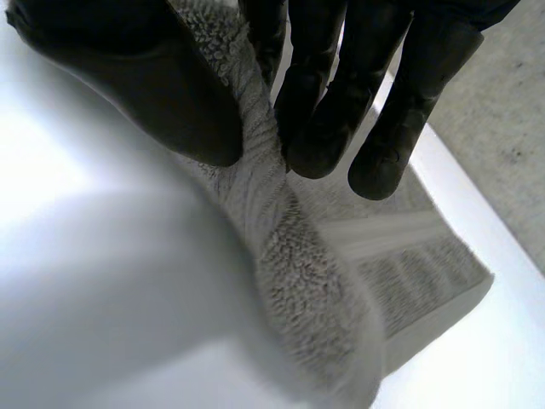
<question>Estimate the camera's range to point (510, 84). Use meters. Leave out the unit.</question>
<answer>0.522</answer>
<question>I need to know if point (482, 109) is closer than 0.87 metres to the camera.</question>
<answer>yep</answer>
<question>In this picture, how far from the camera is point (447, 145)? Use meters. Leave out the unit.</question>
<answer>0.594</answer>
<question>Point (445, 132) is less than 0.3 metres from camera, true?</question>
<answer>nope</answer>
